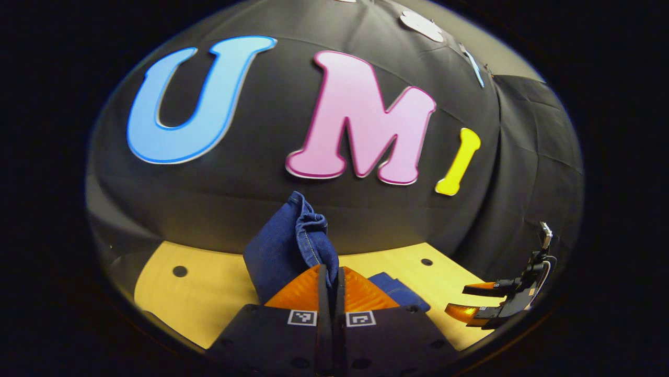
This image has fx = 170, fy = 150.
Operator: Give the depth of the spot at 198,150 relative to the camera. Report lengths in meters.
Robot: 0.200m.
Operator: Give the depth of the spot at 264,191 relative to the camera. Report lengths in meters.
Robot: 0.281m.
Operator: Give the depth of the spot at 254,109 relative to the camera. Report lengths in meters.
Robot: 0.206m.
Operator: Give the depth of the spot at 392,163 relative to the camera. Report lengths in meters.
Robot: 0.339m.
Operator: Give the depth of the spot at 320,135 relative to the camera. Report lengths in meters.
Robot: 0.260m.
